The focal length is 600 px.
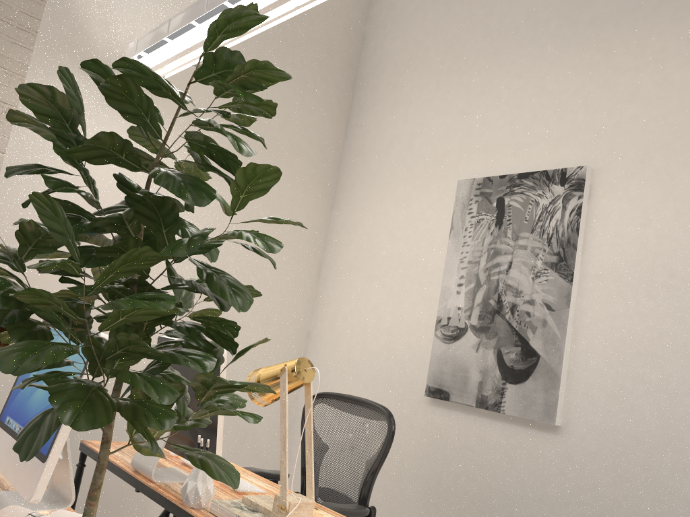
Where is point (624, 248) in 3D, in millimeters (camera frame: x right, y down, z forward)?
(1209, -82, 2585)

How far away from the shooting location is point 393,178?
12.2 ft

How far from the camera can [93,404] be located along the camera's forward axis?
2.35 ft

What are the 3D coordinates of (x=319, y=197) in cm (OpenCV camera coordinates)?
(-17, -47, 402)

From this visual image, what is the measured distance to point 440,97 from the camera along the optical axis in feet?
11.8

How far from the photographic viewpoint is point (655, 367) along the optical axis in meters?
2.39

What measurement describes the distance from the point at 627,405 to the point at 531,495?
59cm

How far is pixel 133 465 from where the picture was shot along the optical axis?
6.96 ft

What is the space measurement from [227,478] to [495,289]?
229cm

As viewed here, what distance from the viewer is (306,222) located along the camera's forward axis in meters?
3.95

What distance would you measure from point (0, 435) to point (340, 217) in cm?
264

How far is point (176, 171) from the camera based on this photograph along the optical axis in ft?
2.77

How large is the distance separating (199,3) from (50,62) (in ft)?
3.37

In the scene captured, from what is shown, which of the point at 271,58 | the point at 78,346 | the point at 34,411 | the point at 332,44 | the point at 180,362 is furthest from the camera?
the point at 332,44

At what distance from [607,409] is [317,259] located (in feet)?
6.89

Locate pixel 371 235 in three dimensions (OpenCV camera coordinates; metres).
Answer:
(0.17, -0.20, 3.75)

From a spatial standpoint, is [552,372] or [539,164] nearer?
[552,372]

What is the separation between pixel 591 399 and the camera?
2538mm

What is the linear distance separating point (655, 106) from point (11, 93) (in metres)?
2.91

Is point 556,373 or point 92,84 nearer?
point 556,373

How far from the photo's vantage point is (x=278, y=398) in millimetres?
1914

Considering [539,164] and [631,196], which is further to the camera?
[539,164]

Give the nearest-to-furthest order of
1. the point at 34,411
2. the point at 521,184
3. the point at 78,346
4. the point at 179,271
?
the point at 78,346 → the point at 34,411 → the point at 521,184 → the point at 179,271
